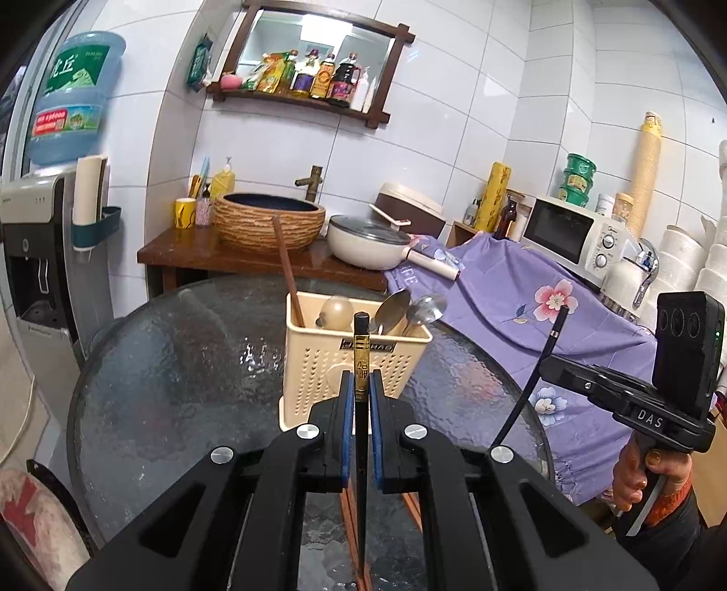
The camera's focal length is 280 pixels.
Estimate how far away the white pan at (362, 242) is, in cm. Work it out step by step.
True span ≈ 41.3 cm
Edge pixels: (327, 233), (451, 266)
Span in the image = √((451 - 327)² + (266 - 233)²) = 128 px
Depth = focal length × true span / span in the image = 280 × 41.3 / 128 = 90.3 cm
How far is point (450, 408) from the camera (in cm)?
41.8
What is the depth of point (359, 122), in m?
1.02
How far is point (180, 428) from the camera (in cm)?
25.4
